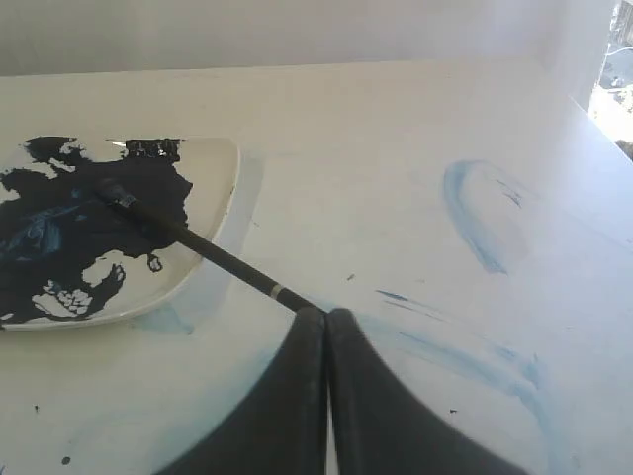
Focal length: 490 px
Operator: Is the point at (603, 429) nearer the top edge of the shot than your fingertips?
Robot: no
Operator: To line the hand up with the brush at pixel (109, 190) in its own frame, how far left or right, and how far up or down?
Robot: left: 18.6 cm, down: 6.1 cm
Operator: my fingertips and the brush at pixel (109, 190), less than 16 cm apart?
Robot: no
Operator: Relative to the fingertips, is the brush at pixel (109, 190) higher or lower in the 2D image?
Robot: higher
